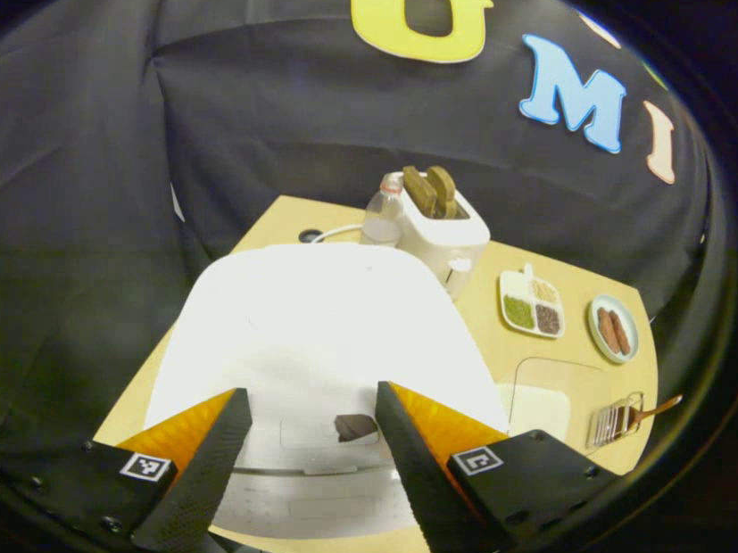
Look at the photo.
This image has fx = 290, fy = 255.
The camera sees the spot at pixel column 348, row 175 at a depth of 69.9 centimeters.
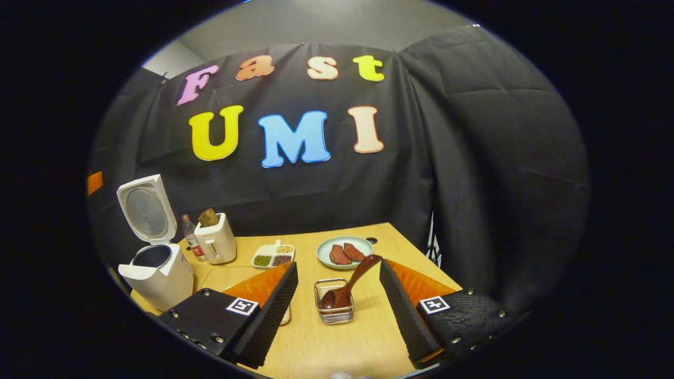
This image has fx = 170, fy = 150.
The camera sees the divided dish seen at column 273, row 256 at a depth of 54.4 centimeters.
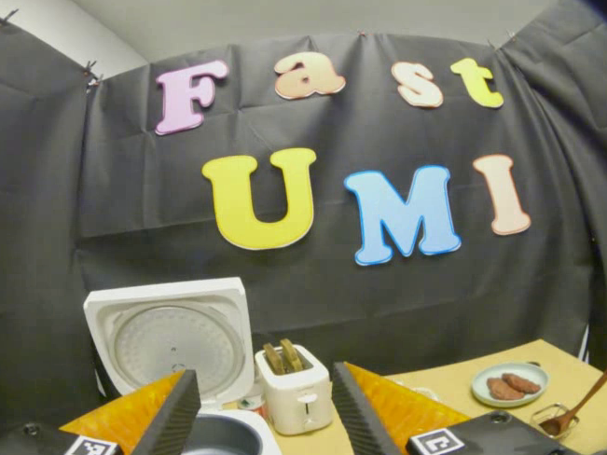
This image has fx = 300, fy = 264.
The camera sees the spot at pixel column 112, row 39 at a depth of 181.3 centimeters.
